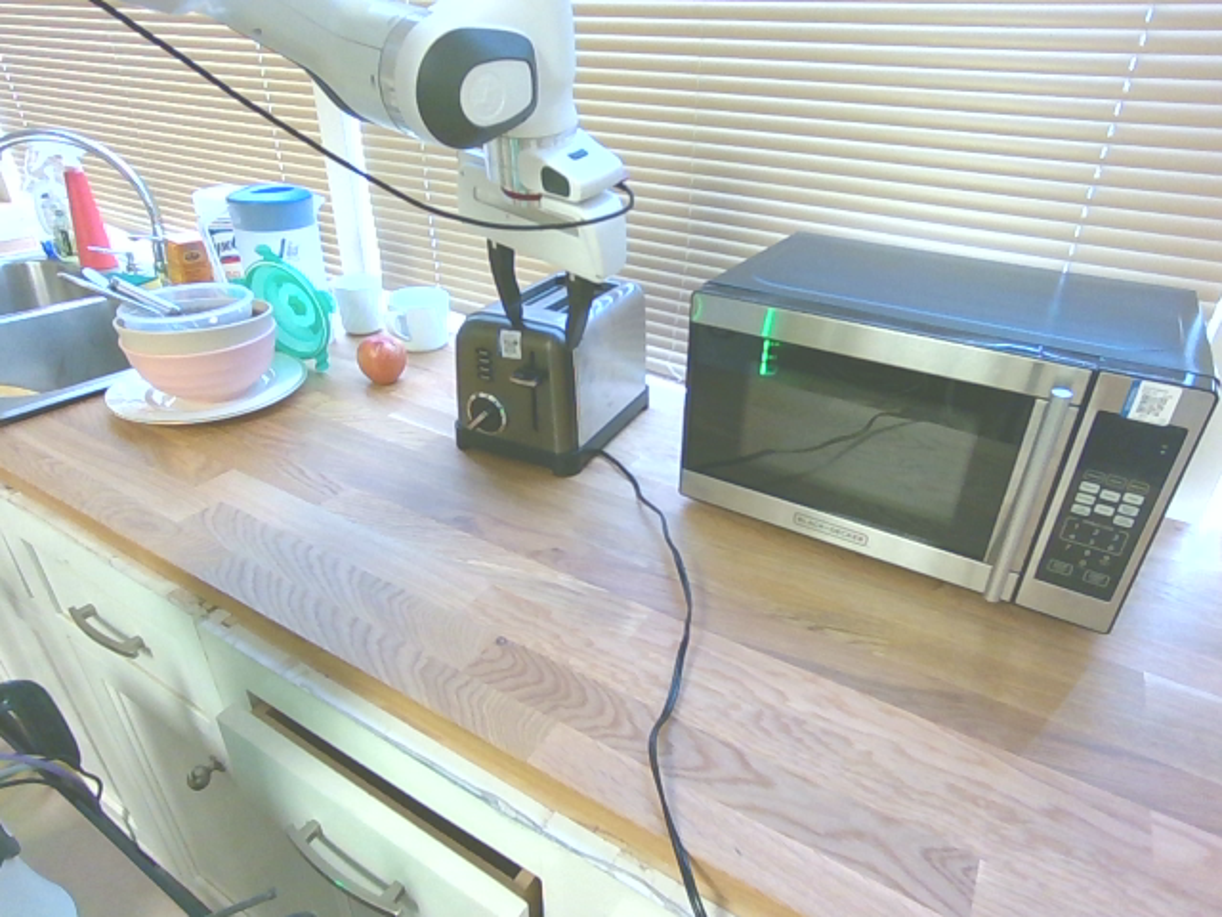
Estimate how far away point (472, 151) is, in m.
0.741
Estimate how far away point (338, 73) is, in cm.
59.8
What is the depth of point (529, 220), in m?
0.720
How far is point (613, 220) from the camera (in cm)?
67.0
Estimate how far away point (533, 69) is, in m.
0.584
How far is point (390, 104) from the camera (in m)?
0.575
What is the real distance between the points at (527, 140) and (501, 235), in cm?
13.1
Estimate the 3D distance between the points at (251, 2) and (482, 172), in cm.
23.9
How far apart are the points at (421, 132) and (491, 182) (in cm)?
15.0
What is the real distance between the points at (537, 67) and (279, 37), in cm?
18.9
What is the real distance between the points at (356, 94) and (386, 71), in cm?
5.5
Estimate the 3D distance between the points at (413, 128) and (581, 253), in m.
0.181
